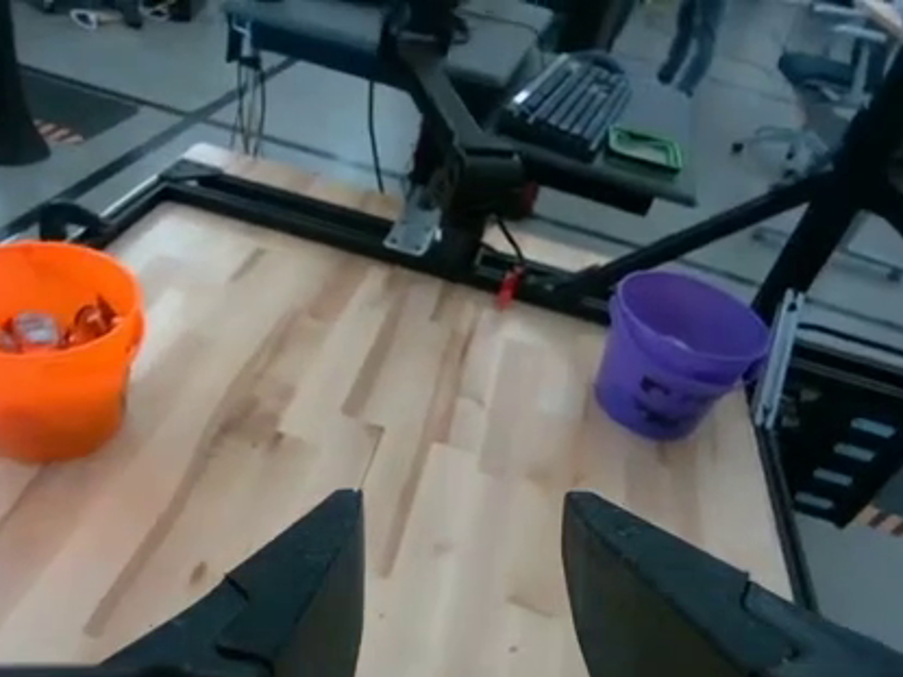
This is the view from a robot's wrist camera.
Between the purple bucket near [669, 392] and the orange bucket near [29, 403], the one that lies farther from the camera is the purple bucket.
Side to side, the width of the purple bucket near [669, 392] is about 135 mm.
